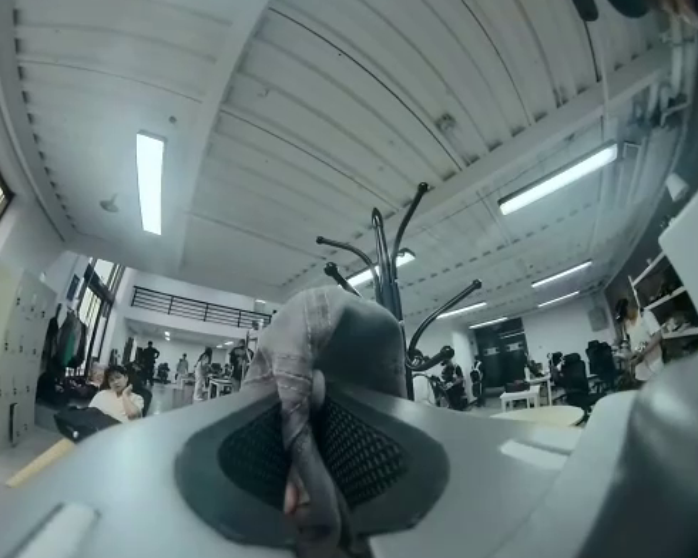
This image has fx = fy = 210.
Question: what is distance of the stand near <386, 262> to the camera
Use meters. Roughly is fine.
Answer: It's 0.5 metres away.

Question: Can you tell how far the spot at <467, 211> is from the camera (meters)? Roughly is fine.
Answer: 2.3 metres.

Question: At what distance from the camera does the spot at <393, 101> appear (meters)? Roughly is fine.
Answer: I'd estimate 1.2 metres.

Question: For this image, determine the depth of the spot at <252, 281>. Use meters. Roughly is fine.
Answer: It's roughly 3.5 metres from the lens.

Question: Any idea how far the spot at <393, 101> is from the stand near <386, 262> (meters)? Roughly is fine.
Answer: The distance is about 1.4 metres.

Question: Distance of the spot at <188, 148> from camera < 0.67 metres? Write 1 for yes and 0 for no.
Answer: 0

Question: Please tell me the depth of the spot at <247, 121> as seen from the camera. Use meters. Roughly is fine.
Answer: Maybe 1.2 metres.

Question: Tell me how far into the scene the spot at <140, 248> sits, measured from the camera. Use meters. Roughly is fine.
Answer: About 2.2 metres.

